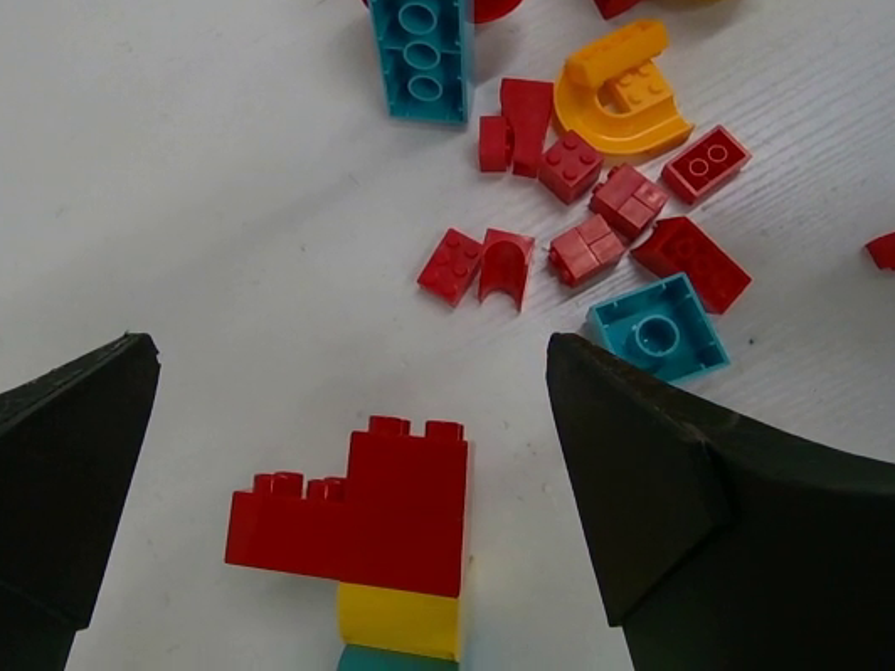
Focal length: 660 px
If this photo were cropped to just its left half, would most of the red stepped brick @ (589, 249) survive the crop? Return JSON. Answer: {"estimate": "no"}
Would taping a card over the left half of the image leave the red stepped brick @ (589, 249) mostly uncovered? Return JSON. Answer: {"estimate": "yes"}
